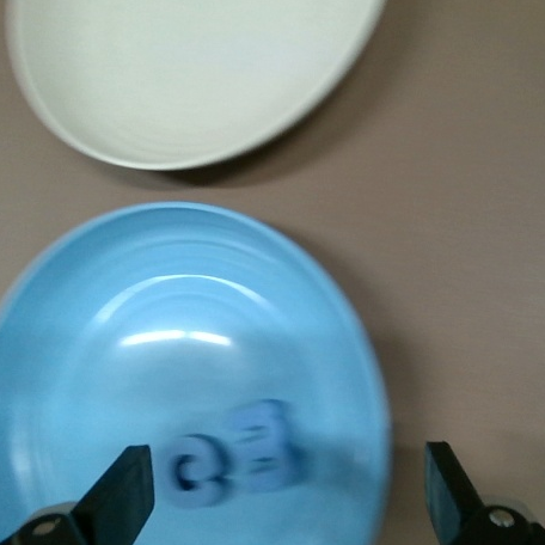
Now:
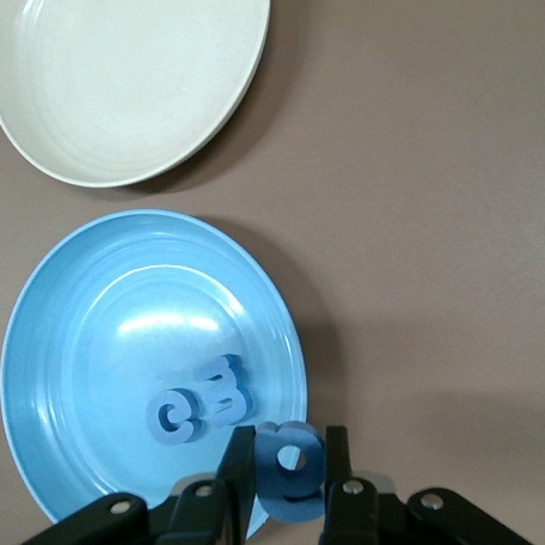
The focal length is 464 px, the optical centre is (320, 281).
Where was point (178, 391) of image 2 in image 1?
[202, 439]
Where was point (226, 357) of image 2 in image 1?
[271, 404]
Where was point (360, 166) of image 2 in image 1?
[472, 186]
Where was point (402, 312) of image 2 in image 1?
[509, 375]
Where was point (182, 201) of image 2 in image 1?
[237, 199]
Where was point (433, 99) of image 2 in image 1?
out of view
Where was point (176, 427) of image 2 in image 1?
[193, 485]
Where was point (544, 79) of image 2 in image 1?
out of view
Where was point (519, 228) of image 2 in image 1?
out of view
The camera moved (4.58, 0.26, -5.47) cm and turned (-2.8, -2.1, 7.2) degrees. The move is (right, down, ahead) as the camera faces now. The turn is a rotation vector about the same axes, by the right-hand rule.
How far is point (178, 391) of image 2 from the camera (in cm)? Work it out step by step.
In image 1: (202, 439)
Lens distortion: small
With the camera's turn undone = (202, 439) rotated by (2.8, 2.1, -7.2) degrees = (240, 425)
Disparity in x = 240 - 178 = 62 px
Pixels from centre = 240 - 320 = -80 px
Depth = (focal length × move right - pixels from centre × move ahead) / disparity = (464 × 4.58 - (-80) × (-5.47)) / 62 = (2125.12 - 437.6) / 62 = 1687.52 / 62 = 27.2 cm
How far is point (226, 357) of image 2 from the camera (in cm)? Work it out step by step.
In image 1: (271, 404)
Lens distortion: small
With the camera's turn undone = (271, 404) rotated by (2.8, 2.1, -7.2) degrees = (303, 384)
Disparity in x = 303 - 226 = 77 px
Pixels from centre = 303 - 320 = -17 px
Depth = (focal length × move right - pixels from centre × move ahead) / disparity = (464 × 4.58 - (-17) × (-5.47)) / 77 = (2125.12 - 92.99) / 77 = 2032.13 / 77 = 26.4 cm
